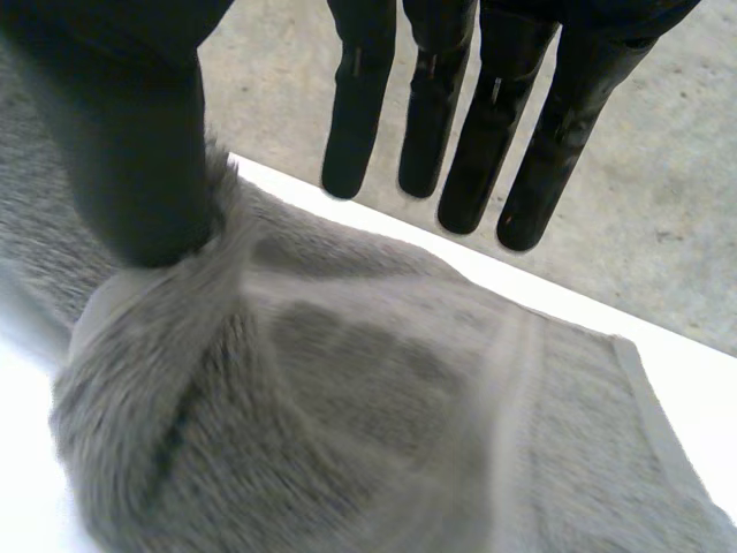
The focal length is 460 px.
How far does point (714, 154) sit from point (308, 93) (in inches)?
20.79

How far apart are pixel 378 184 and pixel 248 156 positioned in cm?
21.9

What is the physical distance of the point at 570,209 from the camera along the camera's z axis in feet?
1.917

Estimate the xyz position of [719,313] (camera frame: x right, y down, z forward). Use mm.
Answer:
(436, 51, 552)

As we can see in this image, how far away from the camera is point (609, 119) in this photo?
1.807ft

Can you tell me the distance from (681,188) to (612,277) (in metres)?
0.130

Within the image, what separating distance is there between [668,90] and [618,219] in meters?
0.157

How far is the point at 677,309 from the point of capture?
1.857ft

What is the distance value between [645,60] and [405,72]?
0.288 metres

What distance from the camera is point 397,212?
658 millimetres

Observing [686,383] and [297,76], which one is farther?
[297,76]

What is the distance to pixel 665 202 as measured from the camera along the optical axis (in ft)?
1.801

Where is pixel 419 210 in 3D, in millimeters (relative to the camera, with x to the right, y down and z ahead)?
(79, -89, 648)

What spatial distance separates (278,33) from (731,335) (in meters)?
0.730

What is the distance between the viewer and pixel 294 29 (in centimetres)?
65.7

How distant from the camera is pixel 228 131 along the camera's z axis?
2.369 feet

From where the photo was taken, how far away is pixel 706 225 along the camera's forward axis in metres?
0.540

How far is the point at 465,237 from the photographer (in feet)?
2.061

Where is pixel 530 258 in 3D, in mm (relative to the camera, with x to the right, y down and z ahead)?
(224, -19, 612)
